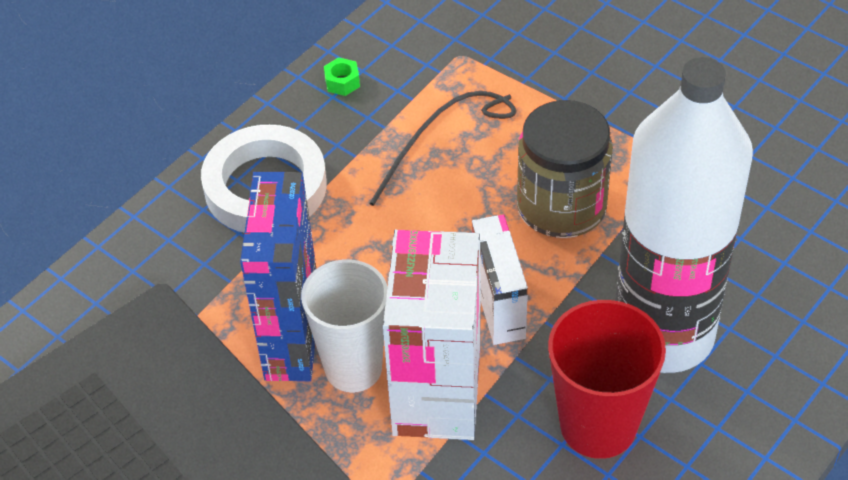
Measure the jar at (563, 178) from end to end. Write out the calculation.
Physical size: about 12.3 cm
Endpoints: (562, 237), (566, 100)
Apparent size = sqrt((566 - 562)^2 + (237 - 100)^2) = 137 px
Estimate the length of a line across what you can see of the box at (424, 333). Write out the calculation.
Physical size: about 7.6 cm
Endpoints: (384, 332), (479, 336)
Apparent size = sqrt((479 - 384)^2 + (336 - 332)^2) = 95 px
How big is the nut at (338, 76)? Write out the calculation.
Physical size: about 3.2 cm
Endpoints: (325, 79), (358, 74)
Apparent size = sqrt((358 - 325)^2 + (79 - 74)^2) = 33 px
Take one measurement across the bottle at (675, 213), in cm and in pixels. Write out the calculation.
Physical size: about 8.5 cm
Endpoints: (625, 208), (738, 221)
Apparent size = sqrt((738 - 625)^2 + (221 - 208)^2) = 114 px
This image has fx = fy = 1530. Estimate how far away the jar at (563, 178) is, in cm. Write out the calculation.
Depth = focal length * physical size / apparent size = 1530 * 12.3 / 137 = 137.4 cm
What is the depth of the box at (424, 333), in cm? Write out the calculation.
Depth = focal length * physical size / apparent size = 1530 * 7.6 / 95 = 122.4 cm
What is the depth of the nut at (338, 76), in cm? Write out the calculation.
Depth = focal length * physical size / apparent size = 1530 * 3.2 / 33 = 148.4 cm
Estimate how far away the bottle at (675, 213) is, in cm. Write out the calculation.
Depth = focal length * physical size / apparent size = 1530 * 8.5 / 114 = 114.1 cm
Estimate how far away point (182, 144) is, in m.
2.55
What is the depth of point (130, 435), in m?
1.25
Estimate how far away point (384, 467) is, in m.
1.24
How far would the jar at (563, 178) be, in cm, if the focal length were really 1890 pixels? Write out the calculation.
Depth = focal length * physical size / apparent size = 1890 * 12.3 / 137 = 169.7 cm
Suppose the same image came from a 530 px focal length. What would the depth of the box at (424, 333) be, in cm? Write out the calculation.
Depth = focal length * physical size / apparent size = 530 * 7.6 / 95 = 42.4 cm
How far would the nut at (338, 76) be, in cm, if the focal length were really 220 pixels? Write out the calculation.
Depth = focal length * physical size / apparent size = 220 * 3.2 / 33 = 21.3 cm
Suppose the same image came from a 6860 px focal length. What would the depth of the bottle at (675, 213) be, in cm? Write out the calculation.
Depth = focal length * physical size / apparent size = 6860 * 8.5 / 114 = 511.5 cm
